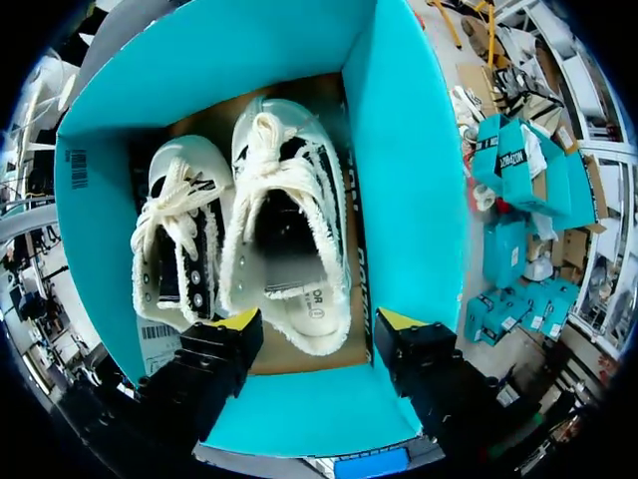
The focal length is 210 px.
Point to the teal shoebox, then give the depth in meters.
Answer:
(404, 171), 0.117 meters

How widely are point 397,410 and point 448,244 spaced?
21.4 centimetres

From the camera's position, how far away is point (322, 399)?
0.710 feet

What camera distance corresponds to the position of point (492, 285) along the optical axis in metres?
1.092

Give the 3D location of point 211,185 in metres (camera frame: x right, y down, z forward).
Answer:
(-0.100, -0.048, 0.173)

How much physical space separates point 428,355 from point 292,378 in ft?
0.897

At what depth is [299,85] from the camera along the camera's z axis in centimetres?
18.4

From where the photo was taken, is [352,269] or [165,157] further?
[352,269]

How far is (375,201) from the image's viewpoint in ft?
0.555

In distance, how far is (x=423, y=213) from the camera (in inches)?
4.23

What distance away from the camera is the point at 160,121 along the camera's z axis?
6.64 inches

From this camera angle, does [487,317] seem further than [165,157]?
Yes

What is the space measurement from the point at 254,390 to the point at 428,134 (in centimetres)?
35.8

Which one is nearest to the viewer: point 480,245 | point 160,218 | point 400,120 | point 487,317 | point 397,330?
point 397,330

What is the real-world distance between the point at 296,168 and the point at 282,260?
0.072 m

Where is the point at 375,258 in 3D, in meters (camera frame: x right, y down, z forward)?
(0.051, 0.020, 0.191)

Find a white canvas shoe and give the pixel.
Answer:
[283,231]

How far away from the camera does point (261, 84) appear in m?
0.176

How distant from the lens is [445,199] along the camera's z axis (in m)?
0.089
